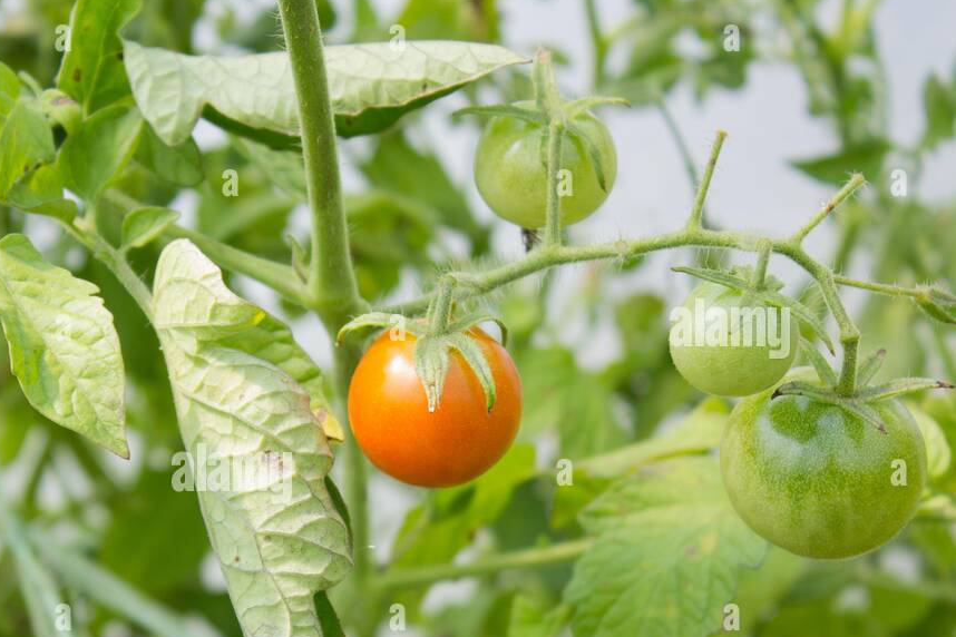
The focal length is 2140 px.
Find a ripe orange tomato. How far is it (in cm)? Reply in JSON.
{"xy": [436, 430], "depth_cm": 36.6}
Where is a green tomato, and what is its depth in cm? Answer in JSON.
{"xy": [821, 473], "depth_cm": 36.2}
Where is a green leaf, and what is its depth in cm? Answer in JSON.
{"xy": [261, 496], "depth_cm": 35.2}
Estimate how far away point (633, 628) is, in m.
0.423
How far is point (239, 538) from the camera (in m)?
0.352
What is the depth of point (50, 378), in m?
0.357
